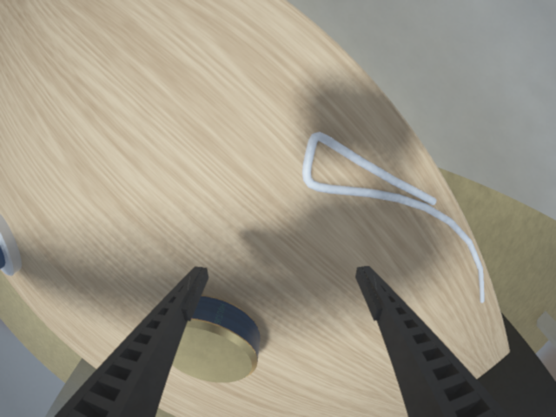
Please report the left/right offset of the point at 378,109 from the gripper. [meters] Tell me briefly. 0.057m right, roughly.
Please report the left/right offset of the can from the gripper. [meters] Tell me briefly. 0.044m left, roughly.
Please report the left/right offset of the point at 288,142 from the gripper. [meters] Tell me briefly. 0.004m right, roughly.
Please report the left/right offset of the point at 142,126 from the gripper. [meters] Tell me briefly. 0.090m left, roughly.
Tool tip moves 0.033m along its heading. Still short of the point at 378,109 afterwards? Yep
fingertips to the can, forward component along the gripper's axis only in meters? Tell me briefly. Around 0.017m to go.
